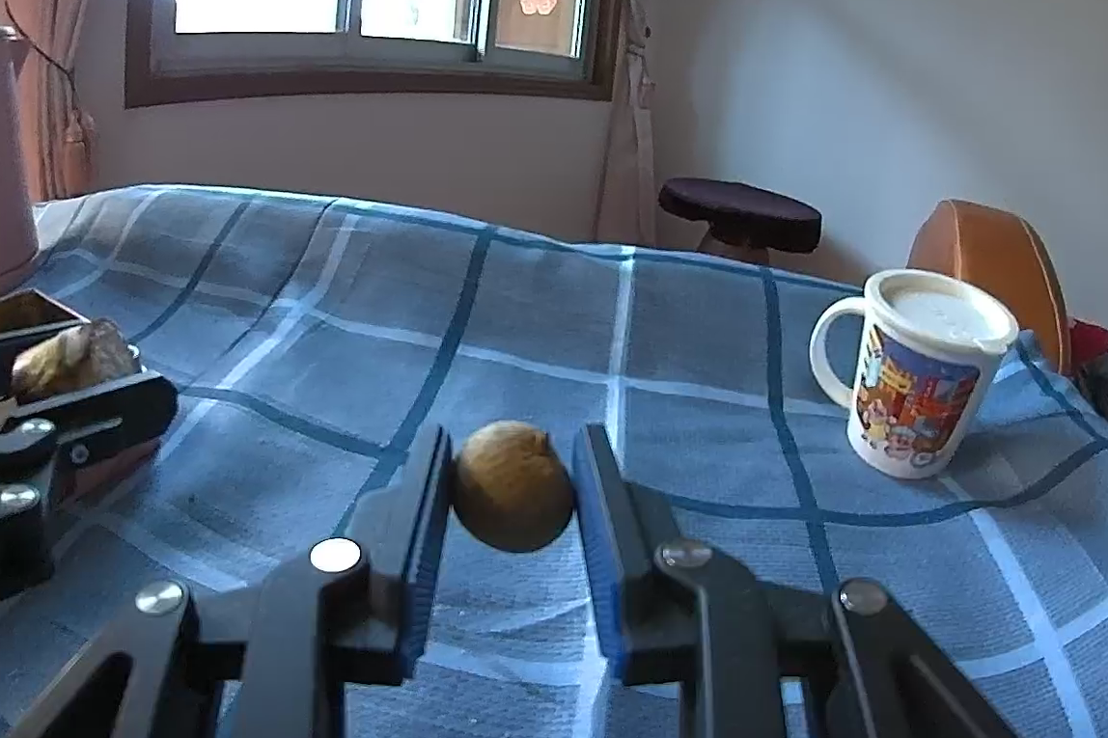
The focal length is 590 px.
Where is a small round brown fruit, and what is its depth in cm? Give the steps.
Pixel: (512, 484)
Endpoints: (457, 518), (562, 460)
Size in pixels = √((562 − 457)² + (518 − 460)²) = 120 px
Real size ≈ 2.3 cm
Depth = focal length × real size ÷ size in pixels = 590 × 2.3 ÷ 120 = 11.3 cm
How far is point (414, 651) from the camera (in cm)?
7.0
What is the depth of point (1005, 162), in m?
1.574
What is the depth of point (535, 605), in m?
0.192
